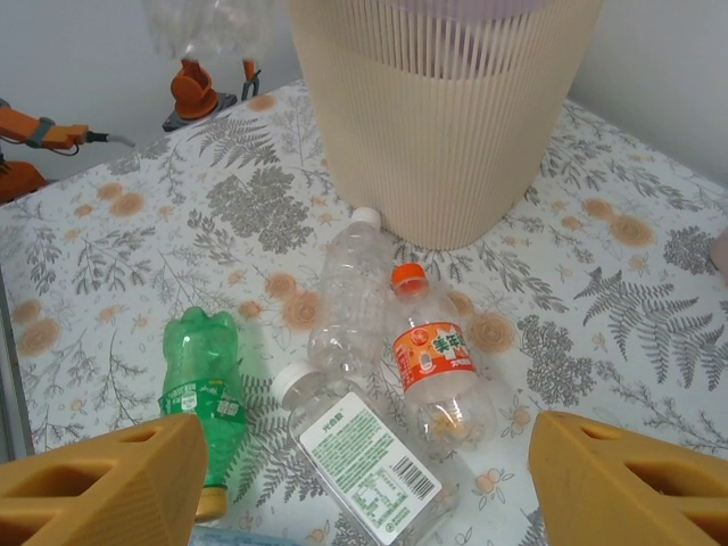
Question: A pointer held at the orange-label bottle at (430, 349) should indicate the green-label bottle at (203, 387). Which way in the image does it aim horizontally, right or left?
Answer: Left

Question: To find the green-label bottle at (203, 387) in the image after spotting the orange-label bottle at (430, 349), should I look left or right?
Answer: Left

